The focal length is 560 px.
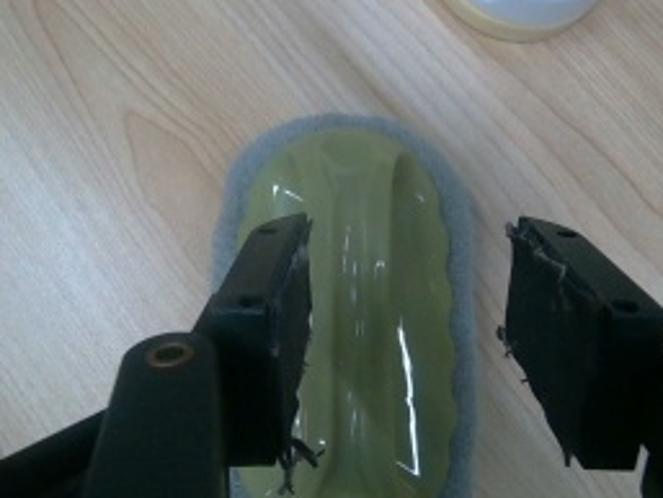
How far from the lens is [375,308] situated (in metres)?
0.146

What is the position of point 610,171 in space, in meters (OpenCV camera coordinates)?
(0.101, -0.028, 0.199)

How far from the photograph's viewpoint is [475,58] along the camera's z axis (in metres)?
0.205

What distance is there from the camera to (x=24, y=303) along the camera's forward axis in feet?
0.612

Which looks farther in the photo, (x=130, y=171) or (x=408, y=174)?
(x=130, y=171)

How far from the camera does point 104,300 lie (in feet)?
0.614

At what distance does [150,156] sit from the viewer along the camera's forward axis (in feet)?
0.642

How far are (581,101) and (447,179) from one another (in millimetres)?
60

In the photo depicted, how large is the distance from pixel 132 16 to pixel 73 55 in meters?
0.025

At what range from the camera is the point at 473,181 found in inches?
7.76

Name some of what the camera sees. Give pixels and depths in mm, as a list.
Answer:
- green scrubber (365, 316): 146 mm

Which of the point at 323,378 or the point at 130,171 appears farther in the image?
the point at 130,171

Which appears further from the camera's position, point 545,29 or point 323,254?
point 545,29

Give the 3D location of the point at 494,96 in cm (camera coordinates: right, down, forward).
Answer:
(6.0, -5.6, 20.2)

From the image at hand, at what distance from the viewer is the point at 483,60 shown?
20.4 cm

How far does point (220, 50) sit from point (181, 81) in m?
0.018

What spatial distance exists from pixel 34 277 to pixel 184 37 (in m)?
0.098

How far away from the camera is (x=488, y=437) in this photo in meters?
0.183
